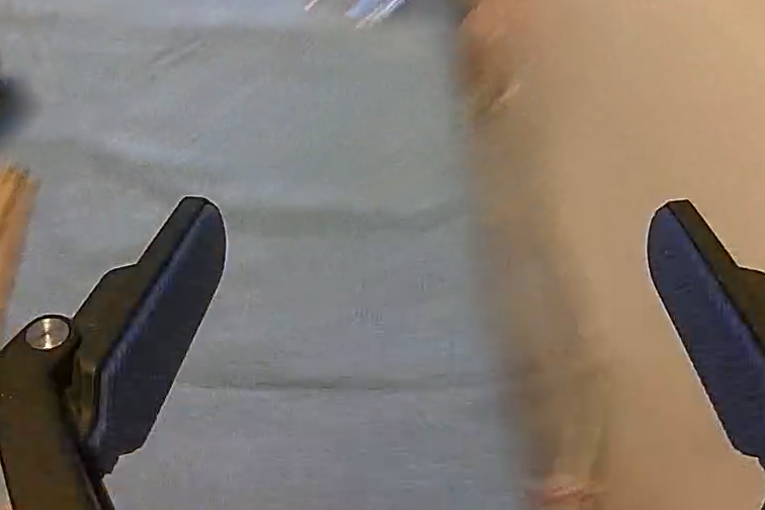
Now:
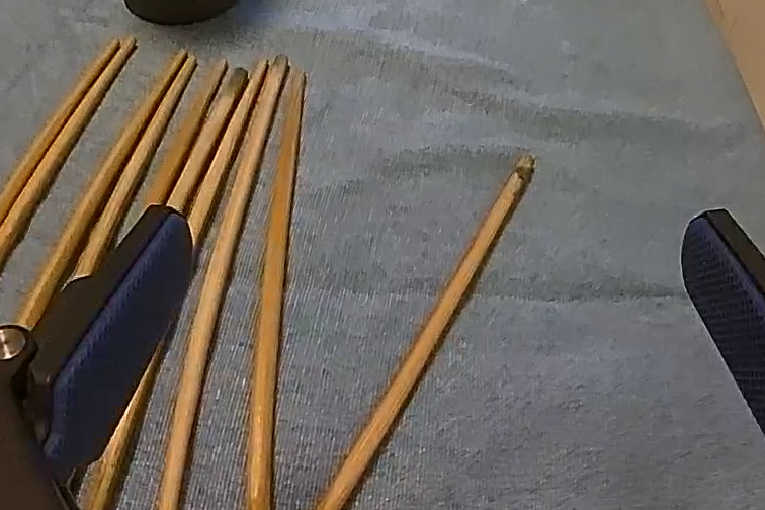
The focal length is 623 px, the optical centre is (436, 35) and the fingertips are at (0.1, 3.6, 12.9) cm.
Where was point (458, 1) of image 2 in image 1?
[187, 97]
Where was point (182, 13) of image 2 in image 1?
out of view
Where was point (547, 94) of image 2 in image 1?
[250, 188]
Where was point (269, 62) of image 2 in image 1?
[9, 169]
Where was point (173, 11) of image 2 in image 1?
out of view
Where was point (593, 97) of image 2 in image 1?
[295, 188]
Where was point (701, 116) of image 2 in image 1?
[406, 200]
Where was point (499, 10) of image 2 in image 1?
[223, 103]
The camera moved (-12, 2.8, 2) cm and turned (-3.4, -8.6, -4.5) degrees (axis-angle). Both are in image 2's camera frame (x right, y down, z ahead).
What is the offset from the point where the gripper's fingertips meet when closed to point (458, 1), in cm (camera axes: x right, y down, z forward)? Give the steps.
In image 1: (187, 97)
Lens distortion: too large to triangulate
Estimated depth ≈ 39.1 cm
Right of the camera = (x - centre x) * depth / focal length = (458 - 436) * 39.1 / 623 = 1.4 cm
Down from the camera = (y - centre y) * depth / focal length = (1 - 35) * 39.1 / 623 = -2.1 cm
From the fingertips = (right, down, depth) - fingertips = (1.4, -2.1, 39.1) - (0.1, 3.6, 12.9) = (1.3, -5.7, 26.2) cm
Would the fingertips close on that exact spot? no
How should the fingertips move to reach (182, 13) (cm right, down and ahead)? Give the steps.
In image 1: out of view, so can't triangulate
Estimated depth ≈ 32.7 cm
Right of the camera ≈ -14.1 cm
Down from the camera ≈ -1.2 cm
From the fingertips = (right, down, depth) - fingertips = (-14.1, -1.2, 32.7) - (0.1, 3.6, 12.9) = (-14.2, -4.8, 19.8) cm
Would the fingertips close on that exact spot? no
